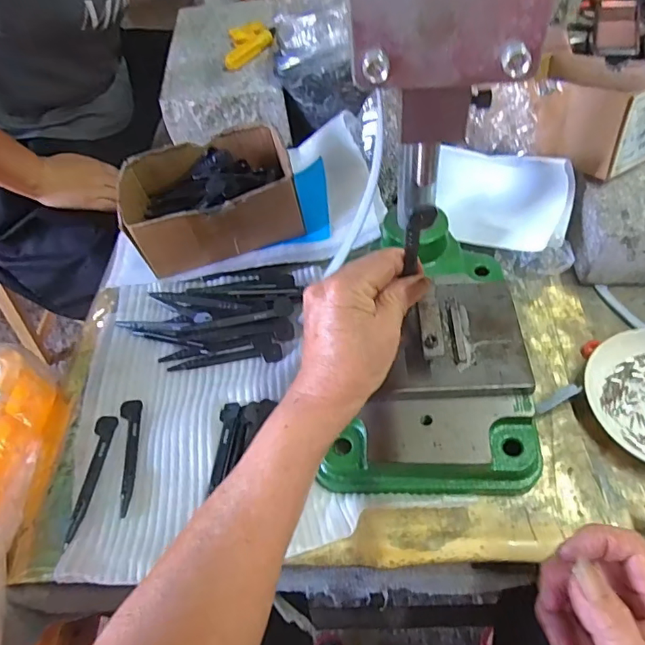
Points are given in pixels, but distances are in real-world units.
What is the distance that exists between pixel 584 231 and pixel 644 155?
9.2 cm

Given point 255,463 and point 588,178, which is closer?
point 255,463

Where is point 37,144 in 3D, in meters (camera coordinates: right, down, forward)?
(-0.370, -0.231, 0.671)

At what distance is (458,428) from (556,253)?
20.4 centimetres

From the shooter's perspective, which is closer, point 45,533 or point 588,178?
point 45,533

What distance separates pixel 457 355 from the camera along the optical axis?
13.96 inches

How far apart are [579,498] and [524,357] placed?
10.4 cm

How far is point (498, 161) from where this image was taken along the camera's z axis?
45.0cm

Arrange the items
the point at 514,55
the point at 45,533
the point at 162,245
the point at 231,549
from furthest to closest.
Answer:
the point at 162,245, the point at 45,533, the point at 231,549, the point at 514,55

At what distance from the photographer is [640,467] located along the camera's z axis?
0.339 meters

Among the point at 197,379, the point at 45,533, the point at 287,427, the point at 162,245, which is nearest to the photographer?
the point at 287,427

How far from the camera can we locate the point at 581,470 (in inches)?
13.58

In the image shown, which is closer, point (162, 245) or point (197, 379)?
point (197, 379)

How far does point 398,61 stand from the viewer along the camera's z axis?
0.204 metres

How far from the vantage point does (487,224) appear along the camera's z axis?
0.462 metres

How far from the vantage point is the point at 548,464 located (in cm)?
35.1

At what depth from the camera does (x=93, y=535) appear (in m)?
0.347

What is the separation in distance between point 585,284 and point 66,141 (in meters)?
0.686

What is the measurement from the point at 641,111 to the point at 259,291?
0.360 meters

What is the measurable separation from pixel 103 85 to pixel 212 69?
21.1 cm

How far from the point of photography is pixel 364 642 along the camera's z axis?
0.732 metres

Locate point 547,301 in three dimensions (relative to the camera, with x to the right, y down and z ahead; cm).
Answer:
(20.6, -1.9, 44.3)

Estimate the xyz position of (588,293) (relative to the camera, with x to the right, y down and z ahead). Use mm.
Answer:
(245, -27, 444)
